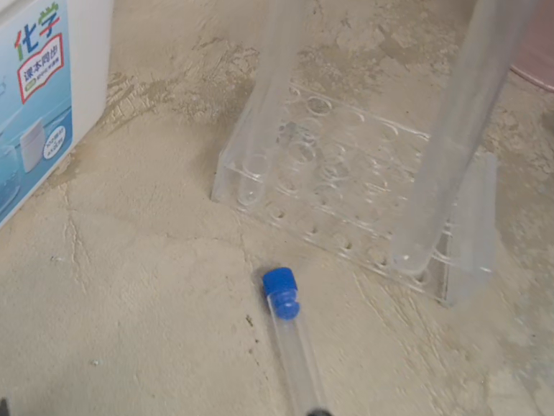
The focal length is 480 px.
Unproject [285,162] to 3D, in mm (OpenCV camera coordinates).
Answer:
(2, -27, 303)

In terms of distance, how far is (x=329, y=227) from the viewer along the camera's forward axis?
28.6cm

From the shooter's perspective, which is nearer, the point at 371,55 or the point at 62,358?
the point at 62,358

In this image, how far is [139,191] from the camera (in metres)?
0.267

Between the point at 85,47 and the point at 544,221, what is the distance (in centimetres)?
27.7

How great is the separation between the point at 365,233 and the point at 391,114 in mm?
99

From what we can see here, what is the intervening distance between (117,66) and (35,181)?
0.390ft

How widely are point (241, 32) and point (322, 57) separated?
0.208 feet

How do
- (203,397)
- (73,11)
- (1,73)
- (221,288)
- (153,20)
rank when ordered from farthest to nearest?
(153,20)
(221,288)
(203,397)
(73,11)
(1,73)

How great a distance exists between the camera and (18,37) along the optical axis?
0.162 meters

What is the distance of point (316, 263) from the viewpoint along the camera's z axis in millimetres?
271

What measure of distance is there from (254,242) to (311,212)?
4.0 centimetres

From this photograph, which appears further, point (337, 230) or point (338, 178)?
point (338, 178)

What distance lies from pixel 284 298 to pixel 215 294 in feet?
0.110

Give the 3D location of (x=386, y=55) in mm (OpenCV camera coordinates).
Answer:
(78, -109, 388)

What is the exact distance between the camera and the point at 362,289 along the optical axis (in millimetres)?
271

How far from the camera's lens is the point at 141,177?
272 millimetres

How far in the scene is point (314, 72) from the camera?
35.9 centimetres

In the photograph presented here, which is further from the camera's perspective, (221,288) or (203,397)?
(221,288)

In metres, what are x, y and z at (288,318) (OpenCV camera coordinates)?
(0.003, 0.048, 0.244)

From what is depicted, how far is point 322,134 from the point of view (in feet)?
1.064

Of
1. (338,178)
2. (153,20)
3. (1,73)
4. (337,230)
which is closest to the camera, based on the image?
(1,73)

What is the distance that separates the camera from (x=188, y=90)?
0.319 metres
